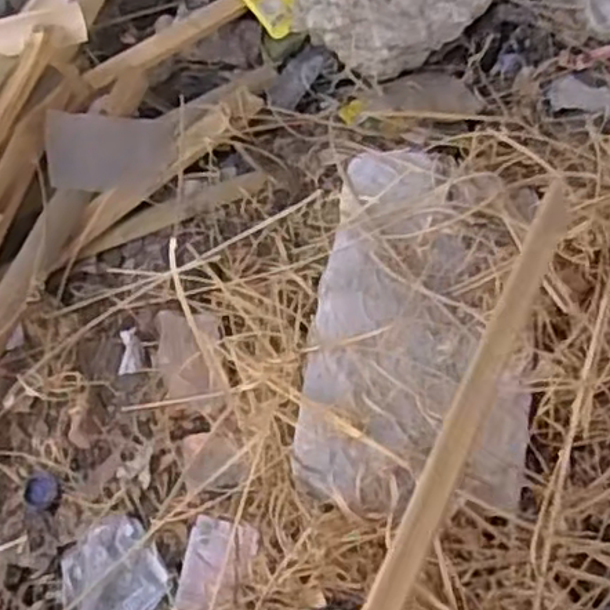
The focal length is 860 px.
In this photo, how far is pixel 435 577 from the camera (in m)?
0.69

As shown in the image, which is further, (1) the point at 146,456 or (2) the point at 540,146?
(2) the point at 540,146

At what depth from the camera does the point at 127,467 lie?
0.79 metres

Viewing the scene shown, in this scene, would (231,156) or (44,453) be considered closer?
(44,453)

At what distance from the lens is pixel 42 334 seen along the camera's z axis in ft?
2.85

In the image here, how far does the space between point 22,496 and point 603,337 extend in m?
0.53

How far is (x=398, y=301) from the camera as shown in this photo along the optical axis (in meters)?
0.77

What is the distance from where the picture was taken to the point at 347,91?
3.447 feet

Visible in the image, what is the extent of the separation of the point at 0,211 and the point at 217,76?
0.37 meters

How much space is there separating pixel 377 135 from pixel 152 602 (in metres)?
0.58

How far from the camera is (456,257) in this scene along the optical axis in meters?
0.78

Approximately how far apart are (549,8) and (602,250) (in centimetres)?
42.7

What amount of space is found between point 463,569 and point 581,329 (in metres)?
0.23

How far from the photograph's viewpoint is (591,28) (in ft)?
3.48

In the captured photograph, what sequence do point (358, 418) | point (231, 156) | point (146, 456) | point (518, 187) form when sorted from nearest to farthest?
point (358, 418) → point (146, 456) → point (518, 187) → point (231, 156)

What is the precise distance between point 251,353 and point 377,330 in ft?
0.42

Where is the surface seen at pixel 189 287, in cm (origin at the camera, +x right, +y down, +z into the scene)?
(-12.1, -1.8, 90.1)

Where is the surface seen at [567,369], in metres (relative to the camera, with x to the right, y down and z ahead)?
(0.220, 0.054, 0.721)

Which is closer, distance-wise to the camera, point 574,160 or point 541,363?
point 541,363

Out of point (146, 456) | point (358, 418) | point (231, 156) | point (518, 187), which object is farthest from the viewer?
point (231, 156)

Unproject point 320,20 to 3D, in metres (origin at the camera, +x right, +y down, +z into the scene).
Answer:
(0.019, -0.333, 0.999)

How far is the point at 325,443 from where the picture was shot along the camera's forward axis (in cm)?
72.2

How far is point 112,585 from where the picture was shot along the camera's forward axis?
0.72 metres
